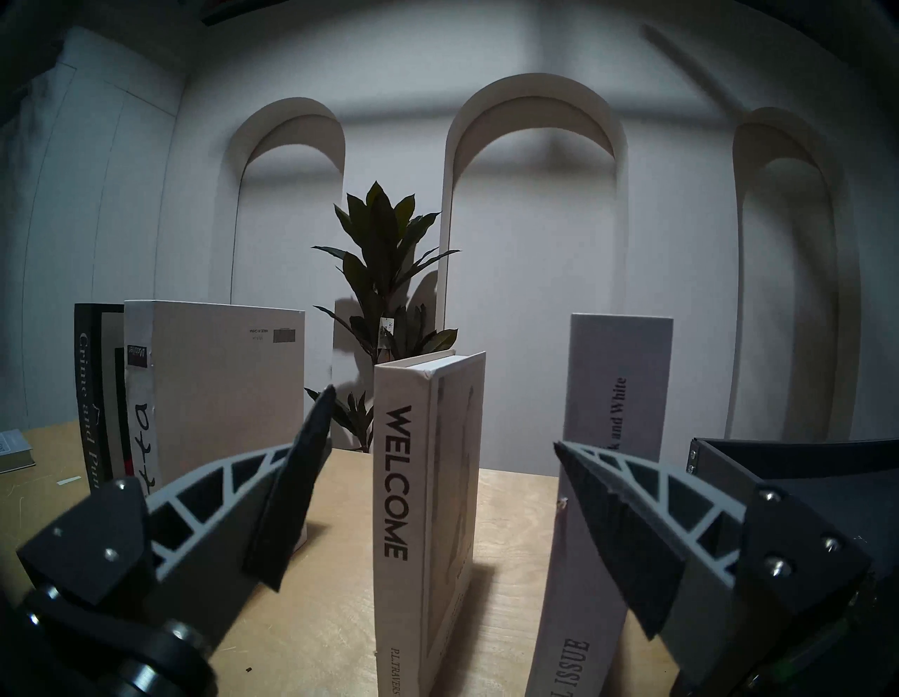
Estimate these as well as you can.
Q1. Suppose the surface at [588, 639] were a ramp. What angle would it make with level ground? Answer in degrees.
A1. about 89°

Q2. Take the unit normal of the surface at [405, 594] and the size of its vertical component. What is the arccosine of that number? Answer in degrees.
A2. about 89°

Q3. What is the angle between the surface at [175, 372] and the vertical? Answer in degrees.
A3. about 0°

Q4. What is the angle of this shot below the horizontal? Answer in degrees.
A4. about 4°

